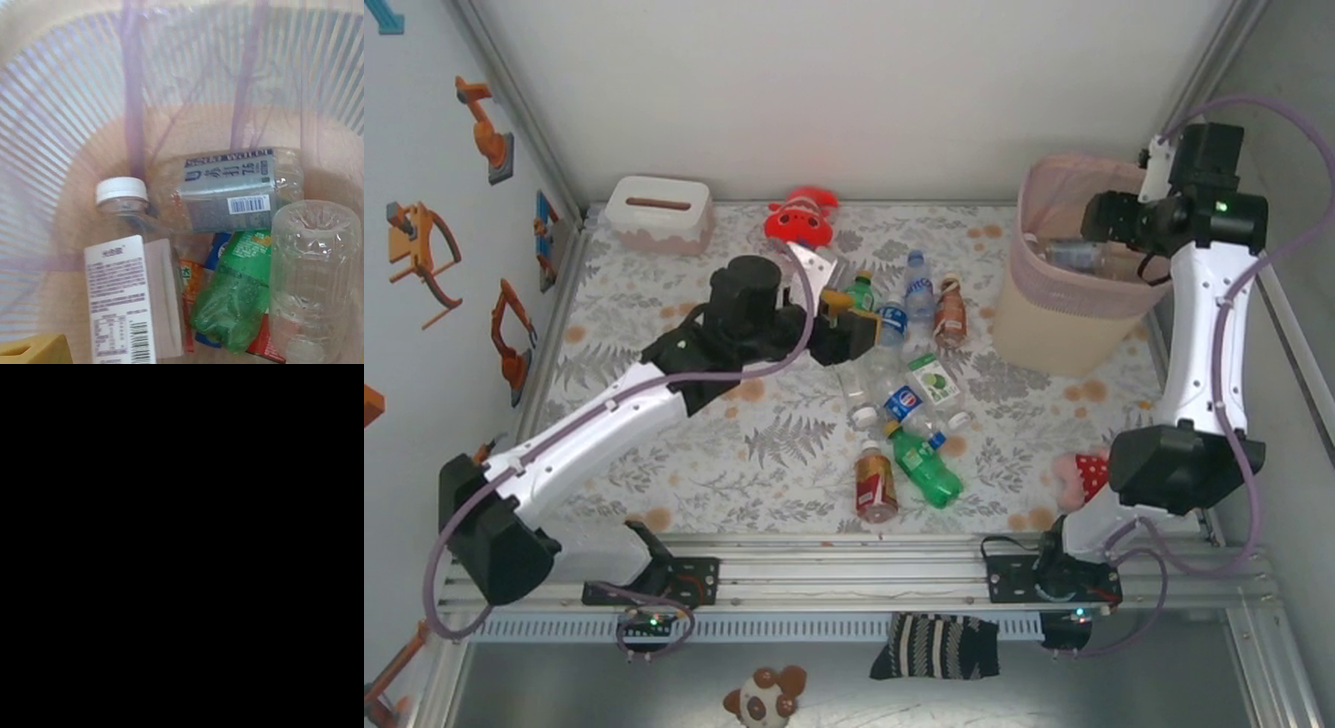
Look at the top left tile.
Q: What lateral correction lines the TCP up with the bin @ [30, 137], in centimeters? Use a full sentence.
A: The off-center distance of the bin @ [30, 137] from the gripper centerline is 11.0 centimeters left.
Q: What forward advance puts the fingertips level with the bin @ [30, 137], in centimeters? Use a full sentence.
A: Moving straight along its axis, the tool tip reaches the level of the bin @ [30, 137] after 14.3 centimeters.
